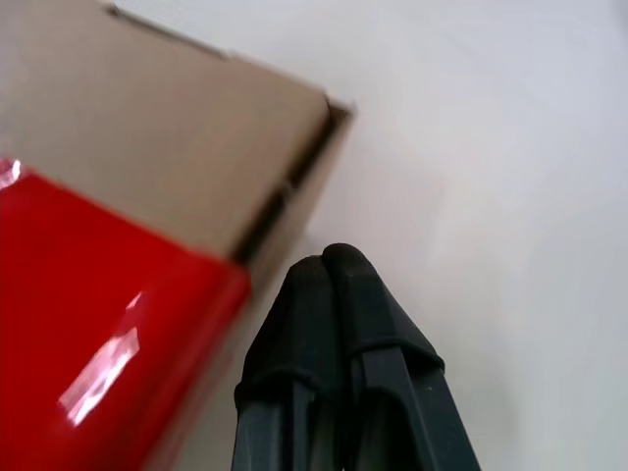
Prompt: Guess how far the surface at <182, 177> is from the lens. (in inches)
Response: approximately 3.0 inches

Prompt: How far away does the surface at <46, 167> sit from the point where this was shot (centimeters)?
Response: approximately 7.3 centimeters

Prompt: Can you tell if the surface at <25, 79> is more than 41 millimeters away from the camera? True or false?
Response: true

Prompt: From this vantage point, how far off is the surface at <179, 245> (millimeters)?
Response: approximately 64 millimeters

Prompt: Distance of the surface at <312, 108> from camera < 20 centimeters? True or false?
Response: true

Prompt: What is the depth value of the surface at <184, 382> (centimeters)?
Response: approximately 6.2 centimeters

